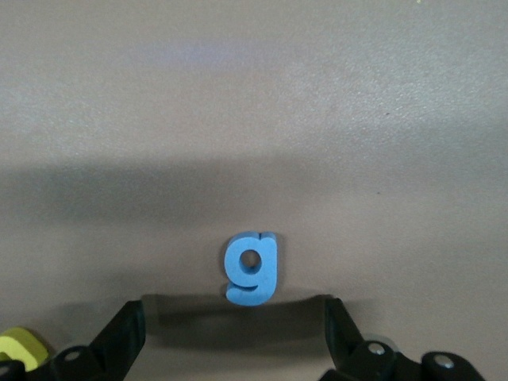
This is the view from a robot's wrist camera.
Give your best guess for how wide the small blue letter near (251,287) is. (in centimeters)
2 cm

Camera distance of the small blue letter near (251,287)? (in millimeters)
142 mm

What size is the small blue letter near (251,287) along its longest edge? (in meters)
0.03 m

